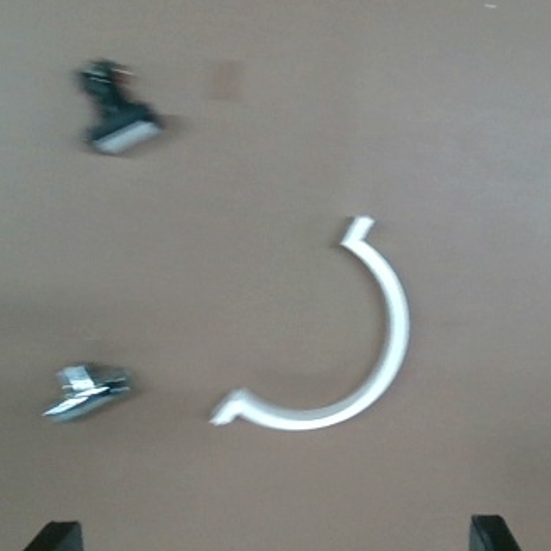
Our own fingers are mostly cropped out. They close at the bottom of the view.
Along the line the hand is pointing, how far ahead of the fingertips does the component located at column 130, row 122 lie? It's 31.8cm.
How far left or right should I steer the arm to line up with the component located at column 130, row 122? I'd say 12.7cm to the left.
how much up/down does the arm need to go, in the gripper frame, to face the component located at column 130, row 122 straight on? The component located at column 130, row 122 is 15.2cm up.
